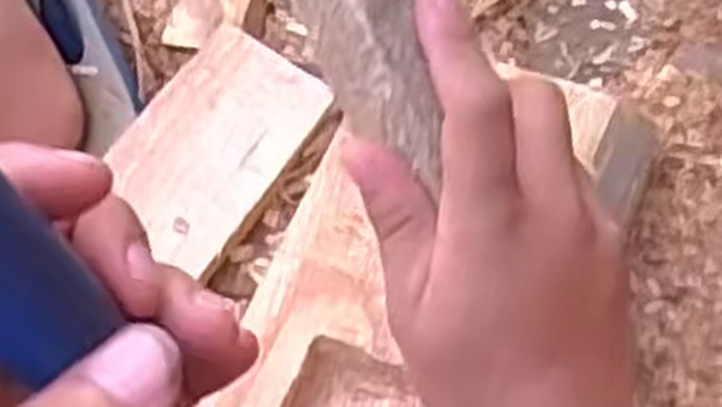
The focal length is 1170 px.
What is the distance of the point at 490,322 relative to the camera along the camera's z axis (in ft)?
1.141

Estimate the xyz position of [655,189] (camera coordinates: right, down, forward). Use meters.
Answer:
(0.123, -0.006, 0.481)

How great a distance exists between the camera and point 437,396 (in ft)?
1.179

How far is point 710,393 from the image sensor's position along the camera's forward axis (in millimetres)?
442

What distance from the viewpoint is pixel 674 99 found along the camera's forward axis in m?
0.485

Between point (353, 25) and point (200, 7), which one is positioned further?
point (200, 7)

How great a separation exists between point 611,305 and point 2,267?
0.212 m

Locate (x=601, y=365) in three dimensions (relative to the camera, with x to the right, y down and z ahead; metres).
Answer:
(0.073, 0.049, 0.354)

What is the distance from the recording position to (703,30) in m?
0.497

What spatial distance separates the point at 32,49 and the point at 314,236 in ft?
0.522

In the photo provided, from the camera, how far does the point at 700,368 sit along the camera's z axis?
17.62 inches

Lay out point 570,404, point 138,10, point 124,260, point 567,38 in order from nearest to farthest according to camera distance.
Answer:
point 124,260 < point 570,404 < point 567,38 < point 138,10

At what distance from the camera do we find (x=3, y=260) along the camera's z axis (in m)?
0.206

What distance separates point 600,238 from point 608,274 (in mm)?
12

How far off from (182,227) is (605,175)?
0.187 meters

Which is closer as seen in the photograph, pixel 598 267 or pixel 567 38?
pixel 598 267

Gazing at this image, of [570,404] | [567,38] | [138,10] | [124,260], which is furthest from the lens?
[138,10]

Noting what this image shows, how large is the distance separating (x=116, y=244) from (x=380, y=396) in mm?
215

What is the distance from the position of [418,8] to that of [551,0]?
19.0 centimetres

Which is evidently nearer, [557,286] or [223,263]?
[557,286]

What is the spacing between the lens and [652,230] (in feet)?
1.558

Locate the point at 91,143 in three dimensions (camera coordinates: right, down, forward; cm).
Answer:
(-12.6, -2.8, 55.2)

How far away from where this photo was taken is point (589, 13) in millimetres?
517
